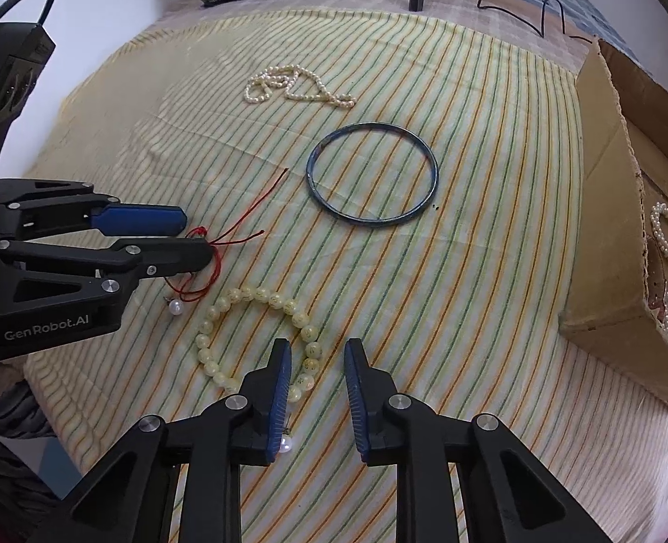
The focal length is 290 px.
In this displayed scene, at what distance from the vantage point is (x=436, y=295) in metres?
0.12

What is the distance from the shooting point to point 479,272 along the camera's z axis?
0.12 m

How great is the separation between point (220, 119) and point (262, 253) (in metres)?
0.12

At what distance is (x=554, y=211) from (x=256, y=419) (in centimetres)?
17.4

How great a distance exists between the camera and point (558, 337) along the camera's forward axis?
4.36 inches

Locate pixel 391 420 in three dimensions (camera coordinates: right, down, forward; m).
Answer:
(0.016, 0.040, 0.071)

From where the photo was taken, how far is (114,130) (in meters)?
0.20

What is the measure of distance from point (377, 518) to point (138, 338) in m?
0.16

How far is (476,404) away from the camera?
0.11m

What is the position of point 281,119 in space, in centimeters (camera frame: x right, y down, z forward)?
(-3.3, -9.9, 16.8)

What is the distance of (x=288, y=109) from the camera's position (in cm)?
17.0

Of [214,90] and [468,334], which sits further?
[214,90]

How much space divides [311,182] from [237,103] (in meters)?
0.10

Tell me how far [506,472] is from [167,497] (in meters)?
0.08

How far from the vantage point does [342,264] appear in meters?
0.14

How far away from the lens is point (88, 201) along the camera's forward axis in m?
0.11

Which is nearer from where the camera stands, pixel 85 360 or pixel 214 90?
pixel 85 360

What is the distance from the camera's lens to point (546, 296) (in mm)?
117

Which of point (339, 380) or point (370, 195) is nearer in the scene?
point (339, 380)

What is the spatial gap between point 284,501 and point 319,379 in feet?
0.22

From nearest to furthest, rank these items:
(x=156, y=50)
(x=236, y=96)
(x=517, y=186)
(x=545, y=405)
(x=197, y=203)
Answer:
(x=545, y=405)
(x=517, y=186)
(x=197, y=203)
(x=236, y=96)
(x=156, y=50)

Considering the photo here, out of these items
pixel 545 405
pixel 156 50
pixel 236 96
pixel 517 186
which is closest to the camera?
pixel 545 405

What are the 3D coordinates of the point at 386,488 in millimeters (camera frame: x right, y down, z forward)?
(25, 97, 102)
